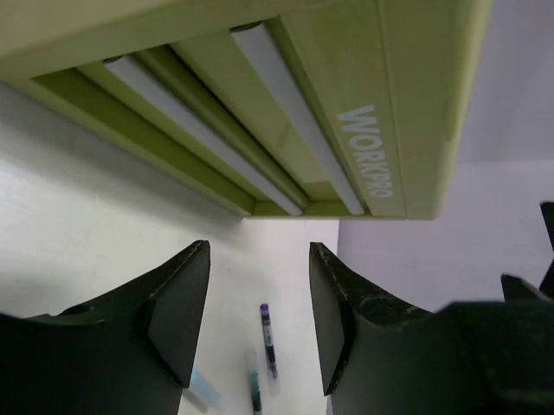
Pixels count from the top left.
Query: Which has more distance from the camera: the blue marker seen at (204, 391) or the dark pen seen at (268, 339)?
Result: The dark pen
Query: If I'm looking through this camera, how far away is the spot at pixel (139, 141)? Use cm.
Result: 22.5 cm
Query: Order the spot at pixel (68, 272) and the spot at pixel (192, 285) by distance to the camera: which is closest?
Result: The spot at pixel (192, 285)
Query: Please tell me the depth of the spot at pixel (293, 266) as seen from the camera. Use cm.
Result: 55.5 cm
Query: The spot at pixel (63, 25) to the blue marker seen at (204, 391), how far? Use cm.
Result: 30.9 cm
Query: For my depth test, please say which of the spot at pixel (307, 33) and the spot at pixel (444, 195) is the farther object.
Result: The spot at pixel (444, 195)
